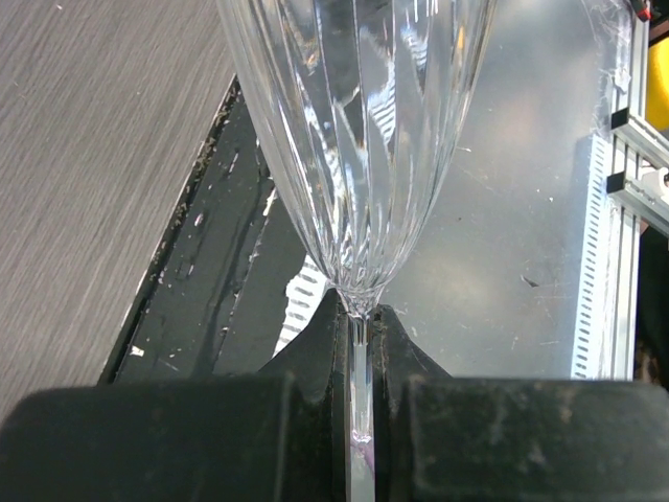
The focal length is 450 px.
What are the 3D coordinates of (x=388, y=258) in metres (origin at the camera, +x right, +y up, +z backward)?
(0.012, -0.002, -0.100)

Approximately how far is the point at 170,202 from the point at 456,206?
287 millimetres

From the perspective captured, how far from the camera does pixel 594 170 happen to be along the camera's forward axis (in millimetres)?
610

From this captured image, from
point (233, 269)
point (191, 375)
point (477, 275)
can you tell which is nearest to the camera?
point (191, 375)

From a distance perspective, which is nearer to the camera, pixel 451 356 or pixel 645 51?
pixel 451 356

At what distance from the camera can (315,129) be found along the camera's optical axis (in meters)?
0.088

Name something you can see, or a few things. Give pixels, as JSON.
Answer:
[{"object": "wine glass", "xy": [355, 137]}]

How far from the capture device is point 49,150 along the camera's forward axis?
333mm

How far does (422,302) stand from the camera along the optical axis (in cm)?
44.2

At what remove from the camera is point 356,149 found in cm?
8.7

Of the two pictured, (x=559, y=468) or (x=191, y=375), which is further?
(x=191, y=375)

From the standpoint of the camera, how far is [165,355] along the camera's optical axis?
339 mm

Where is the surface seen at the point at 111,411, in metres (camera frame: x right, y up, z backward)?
(-0.016, -0.012, -0.034)

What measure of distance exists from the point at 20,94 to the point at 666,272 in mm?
984

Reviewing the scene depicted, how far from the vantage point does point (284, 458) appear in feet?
0.141

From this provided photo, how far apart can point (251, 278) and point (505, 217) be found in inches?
12.15

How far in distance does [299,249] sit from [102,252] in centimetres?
14.7

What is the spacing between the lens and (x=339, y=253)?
9.8 centimetres
